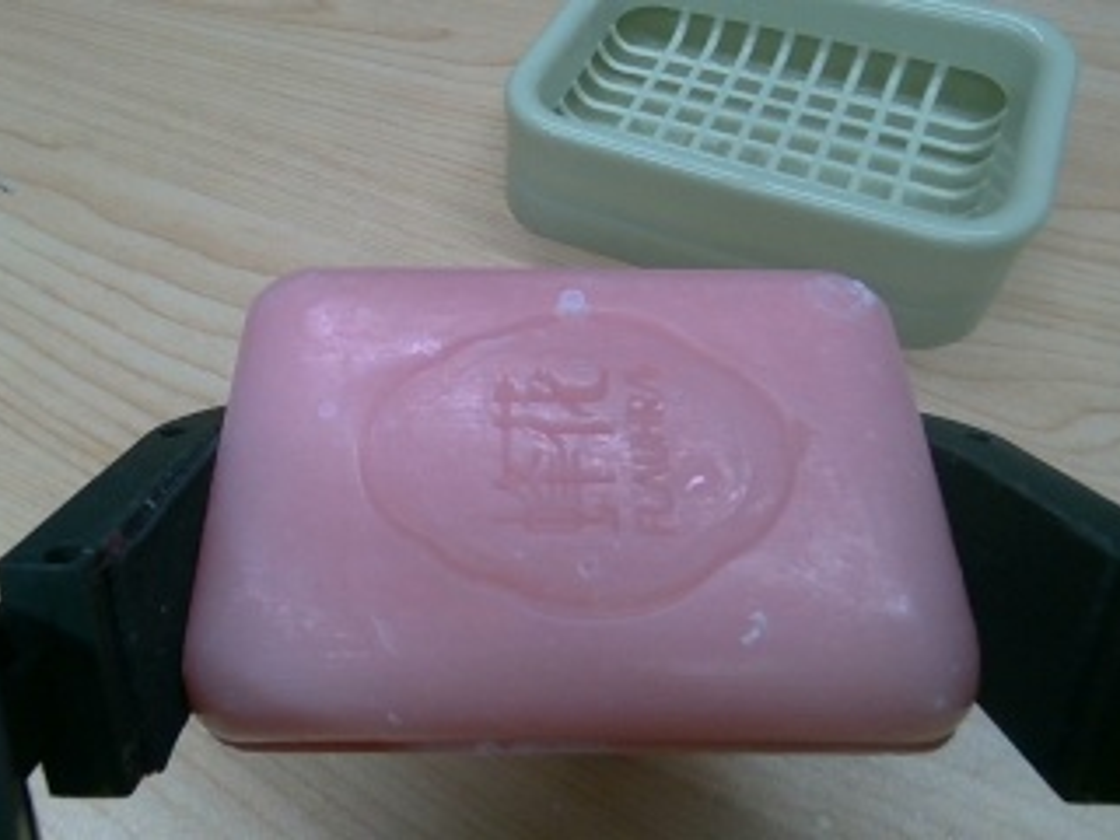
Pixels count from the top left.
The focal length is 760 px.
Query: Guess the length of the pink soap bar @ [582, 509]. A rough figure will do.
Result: 71 mm
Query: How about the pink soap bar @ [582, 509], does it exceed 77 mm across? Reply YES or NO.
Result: NO
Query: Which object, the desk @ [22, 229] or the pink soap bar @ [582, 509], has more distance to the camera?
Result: the desk
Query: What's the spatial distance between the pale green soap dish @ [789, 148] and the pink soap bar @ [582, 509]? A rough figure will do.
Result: 161 mm
